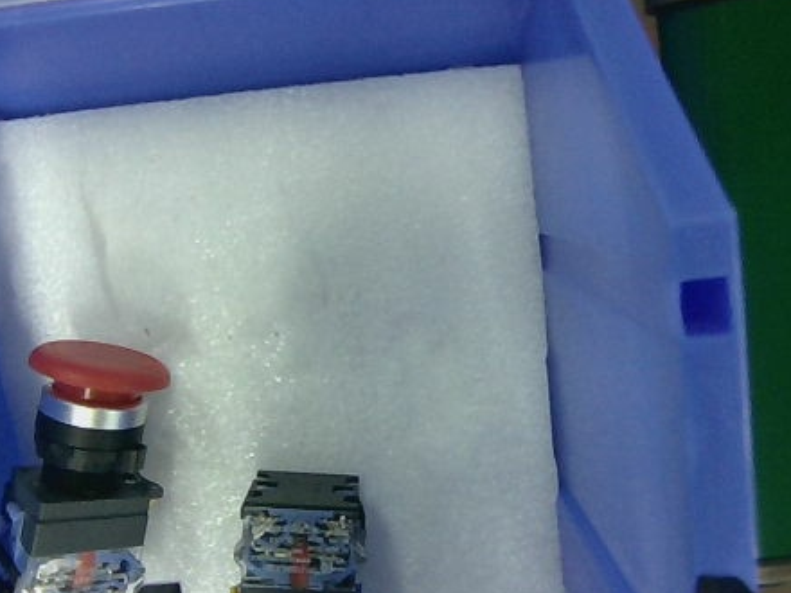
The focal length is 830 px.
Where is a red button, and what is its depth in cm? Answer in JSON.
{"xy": [94, 372], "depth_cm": 21.8}
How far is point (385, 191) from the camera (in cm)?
24.5
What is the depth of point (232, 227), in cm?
24.7
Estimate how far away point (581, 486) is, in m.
0.230
